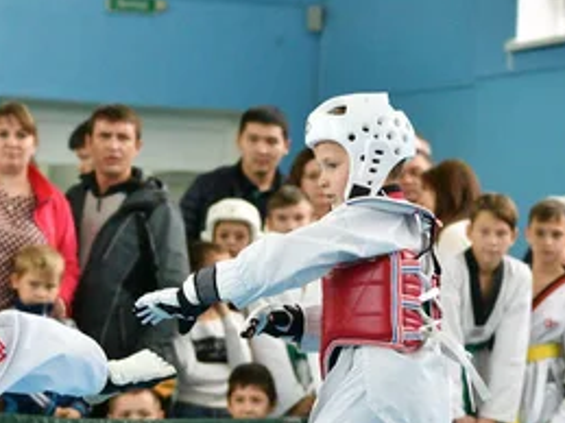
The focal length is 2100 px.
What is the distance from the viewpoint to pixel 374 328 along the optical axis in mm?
5908

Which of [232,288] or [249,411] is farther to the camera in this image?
[249,411]

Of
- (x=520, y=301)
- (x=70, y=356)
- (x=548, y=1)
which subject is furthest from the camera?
(x=548, y=1)

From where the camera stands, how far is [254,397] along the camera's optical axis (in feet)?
29.6

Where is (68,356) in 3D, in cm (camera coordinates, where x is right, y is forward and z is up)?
(-57, 555, -39)

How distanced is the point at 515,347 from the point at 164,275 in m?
1.49

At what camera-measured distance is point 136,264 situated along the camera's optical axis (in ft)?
29.0

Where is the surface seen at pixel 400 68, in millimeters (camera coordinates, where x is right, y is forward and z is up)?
(932, 16687, 1130)

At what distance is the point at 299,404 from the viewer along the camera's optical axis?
9.25 m

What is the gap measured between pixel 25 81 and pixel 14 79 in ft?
0.30

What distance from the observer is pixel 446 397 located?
19.7ft

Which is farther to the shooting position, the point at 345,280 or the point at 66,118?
the point at 66,118

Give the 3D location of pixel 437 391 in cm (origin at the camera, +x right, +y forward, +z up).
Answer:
(44, 596, -51)

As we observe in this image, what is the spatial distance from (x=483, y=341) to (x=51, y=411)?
6.01 feet

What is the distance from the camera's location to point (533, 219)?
9.19 metres

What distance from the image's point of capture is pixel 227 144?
17187mm

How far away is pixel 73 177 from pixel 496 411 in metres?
8.82

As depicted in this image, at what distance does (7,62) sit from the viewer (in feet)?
54.6

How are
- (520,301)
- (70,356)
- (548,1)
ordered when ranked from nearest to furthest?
1. (70,356)
2. (520,301)
3. (548,1)

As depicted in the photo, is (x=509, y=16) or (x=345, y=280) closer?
(x=345, y=280)

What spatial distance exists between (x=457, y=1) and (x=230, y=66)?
2.08 metres

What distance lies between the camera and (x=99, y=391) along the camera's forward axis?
18.5 feet

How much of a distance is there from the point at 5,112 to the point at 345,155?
9.43ft
